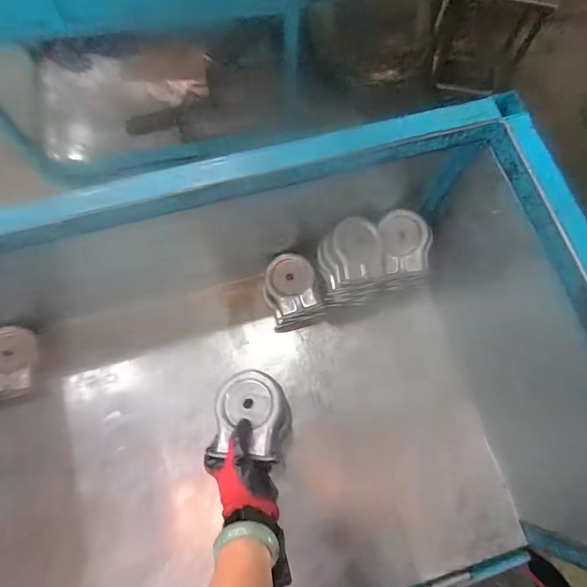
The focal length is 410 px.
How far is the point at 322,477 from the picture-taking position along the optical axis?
769 millimetres

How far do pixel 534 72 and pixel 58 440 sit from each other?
258.1cm

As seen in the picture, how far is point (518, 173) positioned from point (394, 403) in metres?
0.461

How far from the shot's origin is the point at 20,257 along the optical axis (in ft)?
2.510

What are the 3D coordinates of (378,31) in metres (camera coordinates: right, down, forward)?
(0.407, -1.252, 1.945)

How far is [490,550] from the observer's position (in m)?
0.736

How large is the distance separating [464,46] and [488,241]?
5.173 ft

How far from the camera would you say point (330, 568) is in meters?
0.709

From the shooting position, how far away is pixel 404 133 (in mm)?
536

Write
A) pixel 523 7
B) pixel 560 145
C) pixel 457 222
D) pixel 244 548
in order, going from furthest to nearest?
pixel 560 145 → pixel 523 7 → pixel 457 222 → pixel 244 548

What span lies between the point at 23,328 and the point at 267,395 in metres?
0.504

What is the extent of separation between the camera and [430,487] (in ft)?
2.481

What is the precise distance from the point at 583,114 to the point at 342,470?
2.305 meters

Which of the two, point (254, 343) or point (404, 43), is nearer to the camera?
point (254, 343)

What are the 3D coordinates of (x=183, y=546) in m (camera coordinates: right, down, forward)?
(-0.195, 0.448, 0.720)

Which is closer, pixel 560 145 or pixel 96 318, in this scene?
pixel 96 318

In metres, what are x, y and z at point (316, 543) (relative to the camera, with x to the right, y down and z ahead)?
(0.040, 0.445, 0.725)

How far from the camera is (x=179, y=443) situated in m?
0.775

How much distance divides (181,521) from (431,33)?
2.138 m

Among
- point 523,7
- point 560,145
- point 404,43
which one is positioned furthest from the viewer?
point 560,145

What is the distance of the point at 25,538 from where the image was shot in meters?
0.688

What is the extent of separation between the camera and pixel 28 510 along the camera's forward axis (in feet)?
2.315

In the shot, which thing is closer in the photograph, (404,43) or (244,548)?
(244,548)
